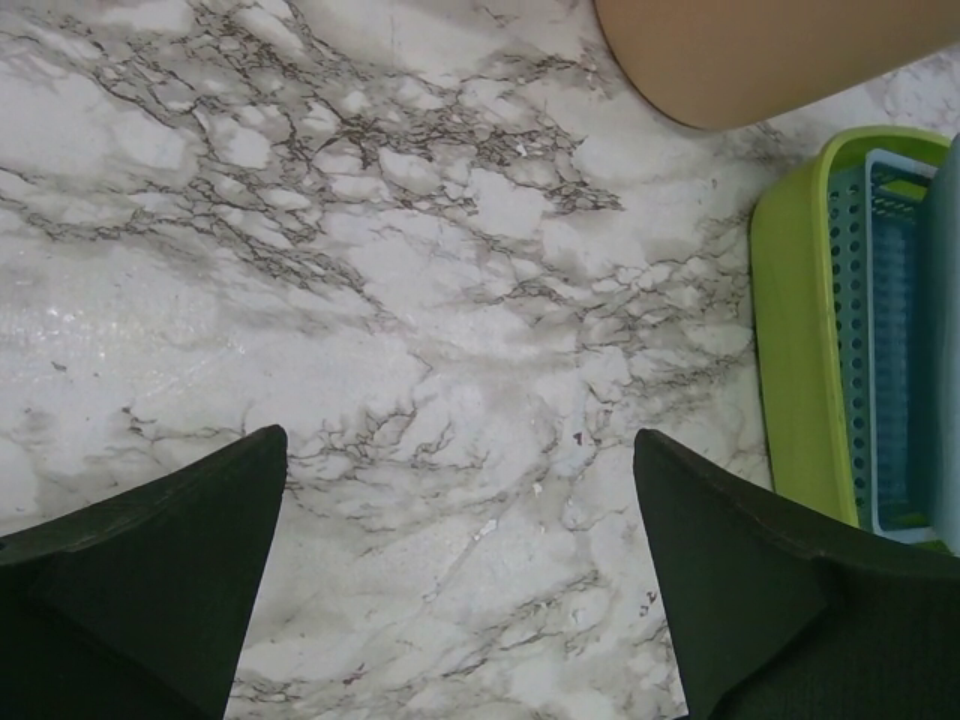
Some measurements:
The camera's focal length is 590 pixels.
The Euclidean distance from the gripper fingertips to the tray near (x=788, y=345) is 39.2 cm.
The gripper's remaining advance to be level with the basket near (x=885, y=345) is 21.0 cm.
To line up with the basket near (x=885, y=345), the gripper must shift right.
